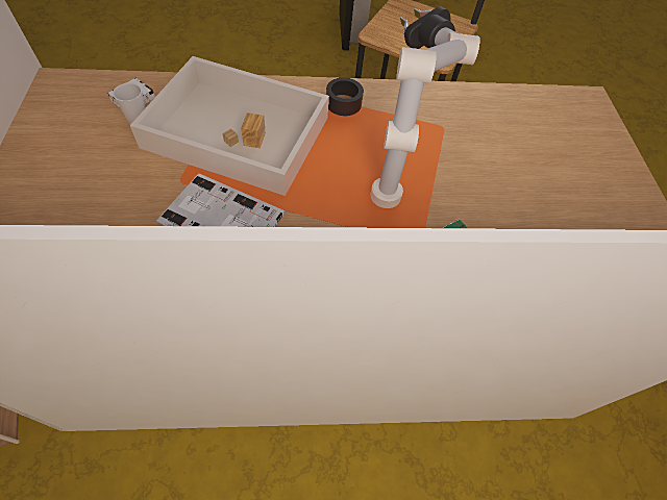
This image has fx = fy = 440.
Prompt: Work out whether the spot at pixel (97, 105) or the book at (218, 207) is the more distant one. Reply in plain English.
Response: I'd go with the spot at pixel (97, 105).

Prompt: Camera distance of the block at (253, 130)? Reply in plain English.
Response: Roughly 109.6cm from the viewpoint.

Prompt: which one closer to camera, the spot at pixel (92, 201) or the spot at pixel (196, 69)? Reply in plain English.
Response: Should be the spot at pixel (92, 201).

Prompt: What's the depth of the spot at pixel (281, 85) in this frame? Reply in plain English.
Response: Looks like 117.5cm.

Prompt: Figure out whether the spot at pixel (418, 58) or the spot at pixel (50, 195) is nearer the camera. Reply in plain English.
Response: That would be the spot at pixel (418, 58).

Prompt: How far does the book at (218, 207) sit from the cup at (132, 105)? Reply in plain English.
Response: approx 35.1cm

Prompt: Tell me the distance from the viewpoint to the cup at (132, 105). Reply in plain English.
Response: Looks like 109.3cm.

